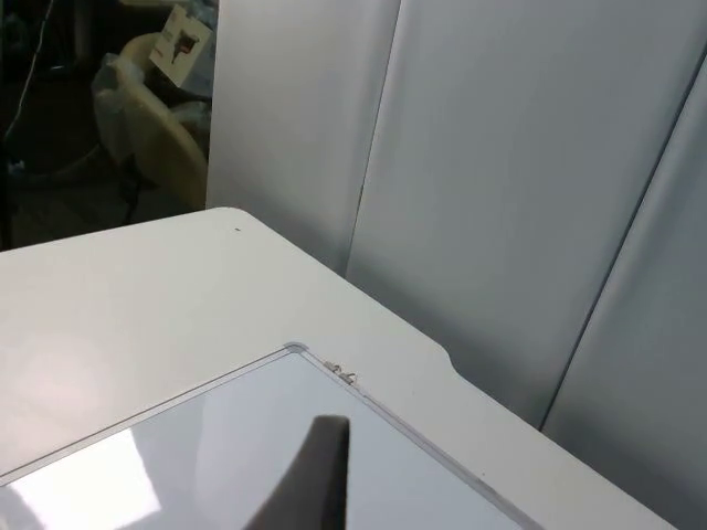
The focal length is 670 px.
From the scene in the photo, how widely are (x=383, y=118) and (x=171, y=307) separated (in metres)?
0.394

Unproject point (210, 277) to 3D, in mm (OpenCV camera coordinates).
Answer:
(-202, -10, 960)

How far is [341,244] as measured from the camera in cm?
109.2

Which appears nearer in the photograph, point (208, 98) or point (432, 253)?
point (432, 253)

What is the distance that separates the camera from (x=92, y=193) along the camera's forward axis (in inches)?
109.23

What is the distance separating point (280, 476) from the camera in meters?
0.664

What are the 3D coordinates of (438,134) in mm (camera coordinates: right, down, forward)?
(114, -200, 897)

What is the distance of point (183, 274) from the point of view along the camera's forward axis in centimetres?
95.4

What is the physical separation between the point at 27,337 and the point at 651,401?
71.3 cm

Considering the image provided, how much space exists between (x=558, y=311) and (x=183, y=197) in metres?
1.452

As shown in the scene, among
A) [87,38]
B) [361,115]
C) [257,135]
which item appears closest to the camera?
[361,115]

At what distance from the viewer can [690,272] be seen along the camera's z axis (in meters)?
0.704

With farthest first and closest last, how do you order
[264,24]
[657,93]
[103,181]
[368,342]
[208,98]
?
[103,181] > [208,98] > [264,24] > [368,342] > [657,93]

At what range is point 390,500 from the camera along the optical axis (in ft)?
2.177

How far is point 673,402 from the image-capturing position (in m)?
0.753

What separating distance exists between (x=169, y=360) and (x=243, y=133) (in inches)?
21.89

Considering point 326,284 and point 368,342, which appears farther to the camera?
point 326,284

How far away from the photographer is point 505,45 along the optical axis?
2.607ft

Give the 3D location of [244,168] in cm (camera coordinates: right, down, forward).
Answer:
(-19.7, -21.3, 123.5)

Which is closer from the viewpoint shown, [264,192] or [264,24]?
[264,24]

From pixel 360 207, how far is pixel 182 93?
1.278 metres

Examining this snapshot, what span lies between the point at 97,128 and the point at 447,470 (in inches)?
72.03

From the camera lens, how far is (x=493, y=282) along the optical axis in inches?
35.06
